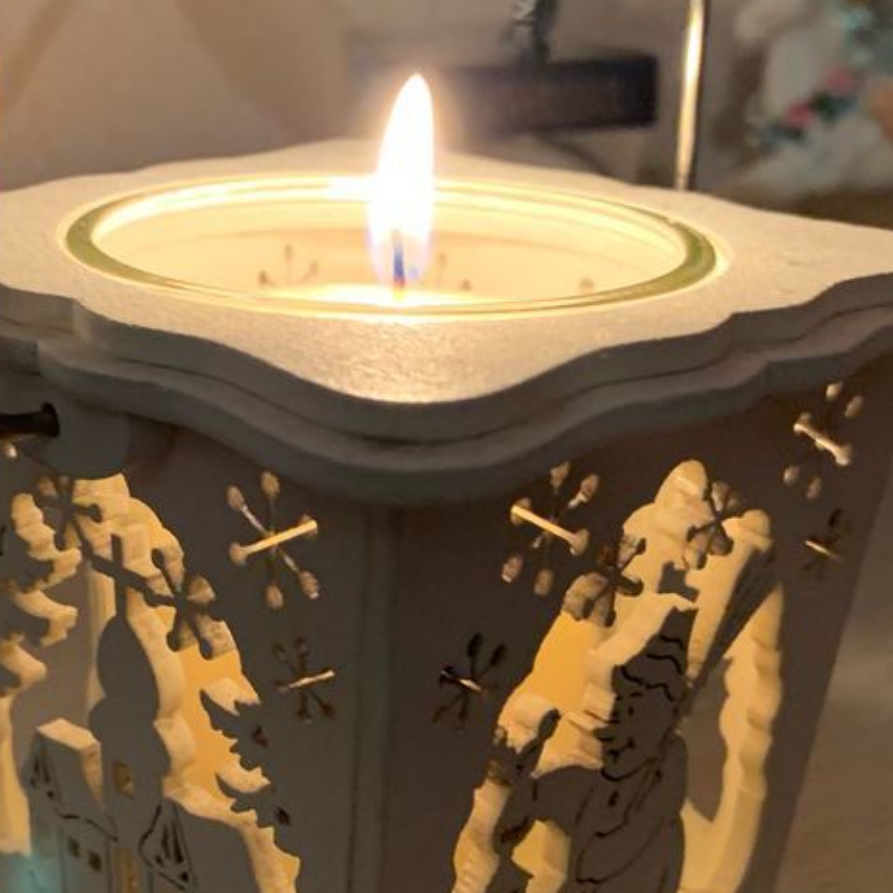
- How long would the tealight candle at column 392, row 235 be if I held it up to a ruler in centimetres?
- 8.1 cm
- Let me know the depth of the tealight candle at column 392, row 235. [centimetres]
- 26.4 cm
